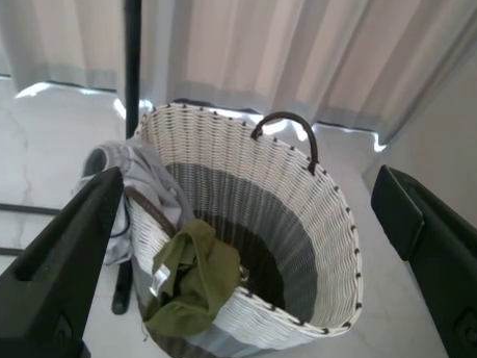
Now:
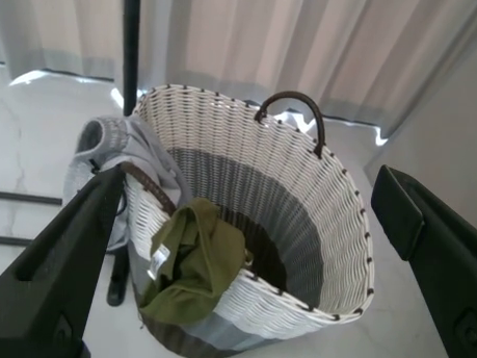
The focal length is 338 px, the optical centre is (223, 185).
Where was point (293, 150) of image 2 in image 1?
[288, 166]
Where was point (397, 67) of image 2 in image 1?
[394, 75]
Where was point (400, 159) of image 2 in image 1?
[399, 162]
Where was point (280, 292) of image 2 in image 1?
[273, 308]
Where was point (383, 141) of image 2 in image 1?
[382, 147]
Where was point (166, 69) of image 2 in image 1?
[168, 79]
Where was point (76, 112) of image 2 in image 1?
[80, 124]
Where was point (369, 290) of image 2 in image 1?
[357, 305]
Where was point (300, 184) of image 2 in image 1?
[296, 199]
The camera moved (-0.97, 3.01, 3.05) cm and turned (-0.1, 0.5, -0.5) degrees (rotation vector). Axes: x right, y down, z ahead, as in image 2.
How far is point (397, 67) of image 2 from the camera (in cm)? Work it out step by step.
In image 1: (394, 75)
Lens distortion: small
Corrected for the turn = (394, 75) rotated by (0.1, -0.5, 0.5) degrees = (391, 76)
Shift in y = 76 - 67 = 9 px, too small to triangulate
Depth by eye ≈ 137.8 cm
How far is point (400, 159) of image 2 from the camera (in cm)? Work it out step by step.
In image 1: (399, 162)
Lens distortion: small
Corrected for the turn = (399, 162) rotated by (0.1, -0.5, 0.5) degrees = (395, 163)
Shift in x = 395 - 400 = -5 px, too small to triangulate
Depth by eye ≈ 121.4 cm
